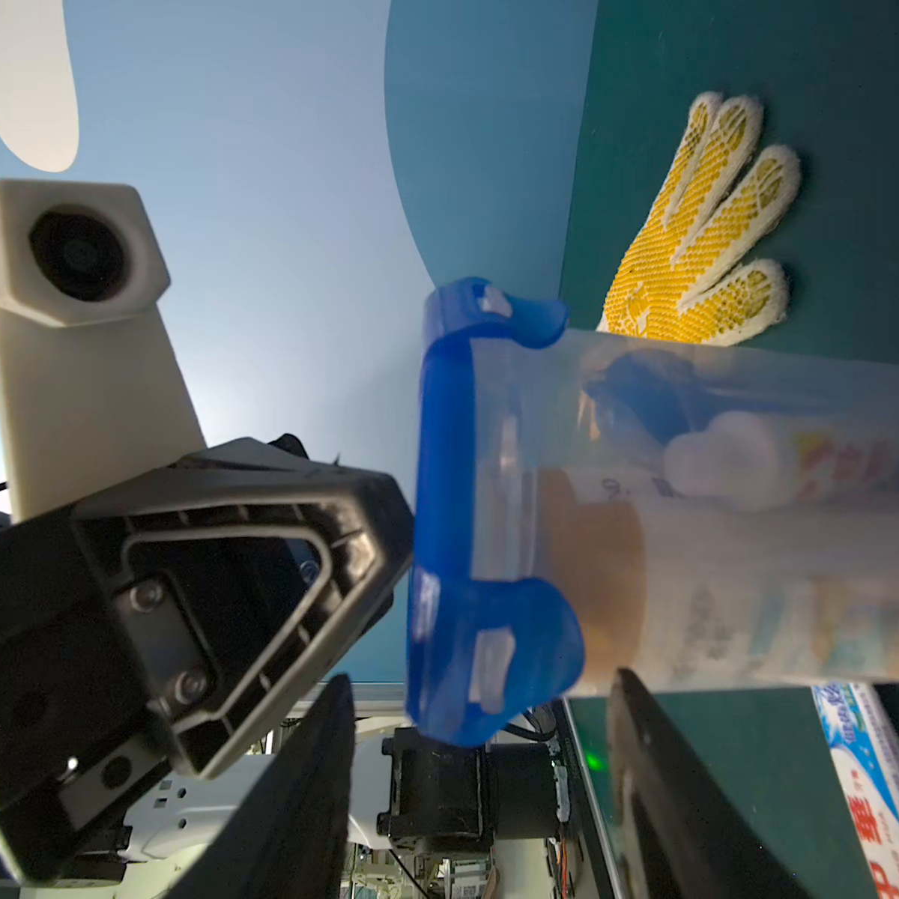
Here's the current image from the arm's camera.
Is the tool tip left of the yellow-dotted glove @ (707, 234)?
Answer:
yes
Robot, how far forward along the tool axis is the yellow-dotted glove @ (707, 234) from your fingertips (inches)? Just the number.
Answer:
8.1
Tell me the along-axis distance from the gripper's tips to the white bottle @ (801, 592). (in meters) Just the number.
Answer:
0.008
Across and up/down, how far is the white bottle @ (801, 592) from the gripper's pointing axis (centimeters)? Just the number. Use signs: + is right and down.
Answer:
[6.0, -2.0]
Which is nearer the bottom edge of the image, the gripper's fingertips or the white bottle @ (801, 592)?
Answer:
the gripper's fingertips
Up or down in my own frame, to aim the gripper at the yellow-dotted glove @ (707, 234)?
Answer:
up
